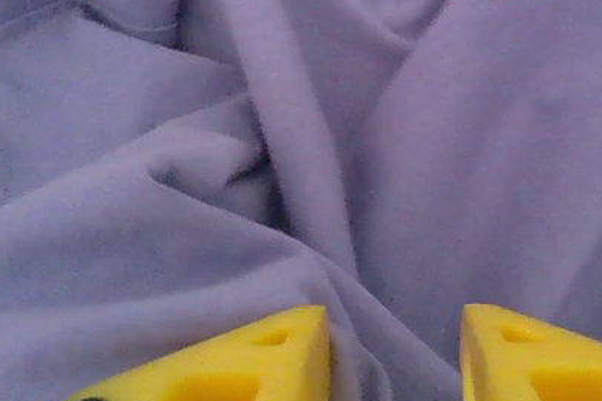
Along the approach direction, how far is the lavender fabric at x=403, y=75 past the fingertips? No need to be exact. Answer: 9cm.
